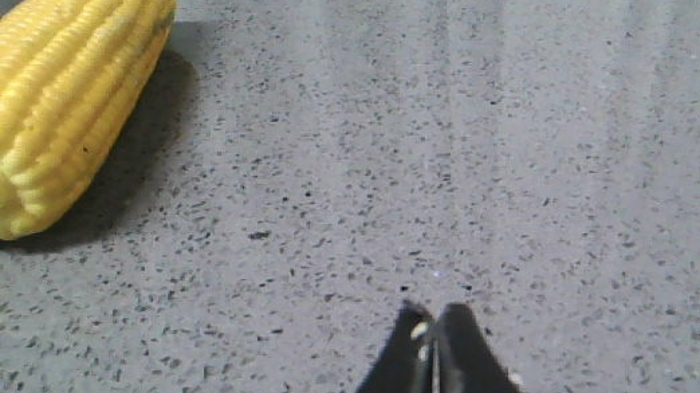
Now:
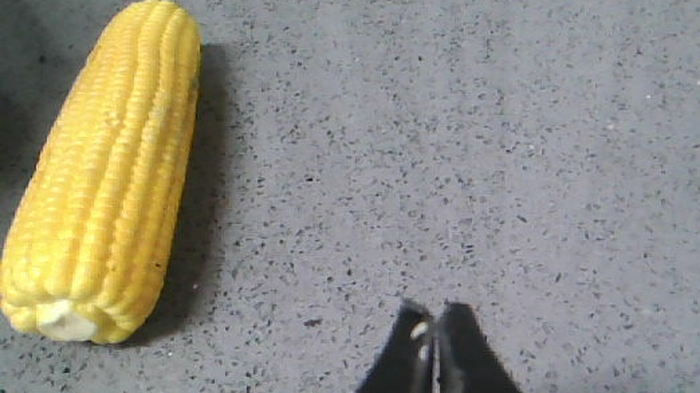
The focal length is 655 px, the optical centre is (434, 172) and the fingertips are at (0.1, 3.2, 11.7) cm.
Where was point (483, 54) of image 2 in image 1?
[469, 34]
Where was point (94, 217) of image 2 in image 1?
[20, 77]
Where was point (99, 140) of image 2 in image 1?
[45, 23]
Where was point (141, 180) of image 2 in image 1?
[83, 65]
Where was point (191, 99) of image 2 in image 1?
[156, 34]
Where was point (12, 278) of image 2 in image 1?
out of view
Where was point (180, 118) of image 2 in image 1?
[140, 38]
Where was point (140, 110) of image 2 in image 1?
[96, 13]
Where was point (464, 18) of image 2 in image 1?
[451, 9]
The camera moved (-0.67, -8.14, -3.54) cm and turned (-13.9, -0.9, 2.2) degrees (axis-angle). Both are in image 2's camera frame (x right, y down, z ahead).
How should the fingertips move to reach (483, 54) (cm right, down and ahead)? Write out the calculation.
Match in image 1: (469, 34)
Lens distortion: small
Without the rotation = (469, 34) rotated by (13.9, 0.9, -2.2) degrees = (474, -146)
Shift in y = -146 - 54 = -200 px
Pixels from centre = -146 - 172 = -318 px
Depth = (focal length × move down - pixels from centre × move ahead) / shift = (655 × (-8.14) - (-318) × (-3.54)) / (-200) = (-5331.7 - 1125.72) / (-200) = -6457.42 / (-200) = 32.3 cm
Right of the camera = (x - centre x) × depth / focal length = (483 - 434) × 32.3 / 655 = 2.4 cm
Down from the camera = (y - centre y) × depth / focal length = (54 - 172) × 32.3 / 655 = -5.8 cm
From the fingertips = (right, down, depth) - fingertips = (2.4, -5.8, 32.3) - (0.1, 3.2, 11.7) = (2.3, -9.0, 20.6) cm
Would the fingertips close on that exact spot? no
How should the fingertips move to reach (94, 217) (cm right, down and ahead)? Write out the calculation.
Match in image 1: (20, 77)
Lens distortion: small
Without the rotation = (20, 77) rotated by (13.9, 0.9, -2.2) degrees = (1, -75)
Shift in y = -75 - 217 = -292 px
Pixels from centre = -75 - 172 = -247 px
Depth = (focal length × move down - pixels from centre × move ahead) / shift = (655 × (-8.14) - (-247) × (-3.54)) / (-292) = (-5331.7 - 874.38) / (-292) = -6206.08 / (-292) = 21.3 cm
Right of the camera = (x - centre x) × depth / focal length = (94 - 434) × 21.3 / 655 = -11.1 cm
Down from the camera = (y - centre y) × depth / focal length = (217 - 172) × 21.3 / 655 = 1.5 cm
From the fingertips = (right, down, depth) - fingertips = (-11.1, 1.5, 21.3) - (0.1, 3.2, 11.7) = (-11.2, -1.7, 9.6) cm
Would the fingertips close on that exact spot? no
